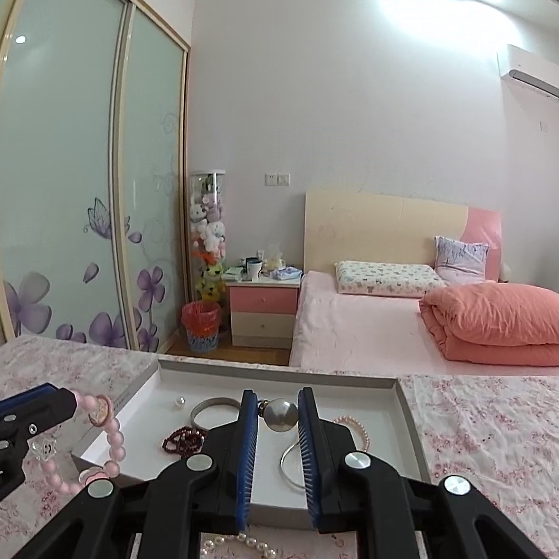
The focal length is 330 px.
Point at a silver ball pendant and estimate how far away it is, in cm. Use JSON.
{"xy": [280, 414], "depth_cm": 11.7}
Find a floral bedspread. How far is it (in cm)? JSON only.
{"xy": [541, 445], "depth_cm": 27.6}
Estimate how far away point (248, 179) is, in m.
2.123
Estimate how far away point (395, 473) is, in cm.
7.1
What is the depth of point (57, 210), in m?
1.034
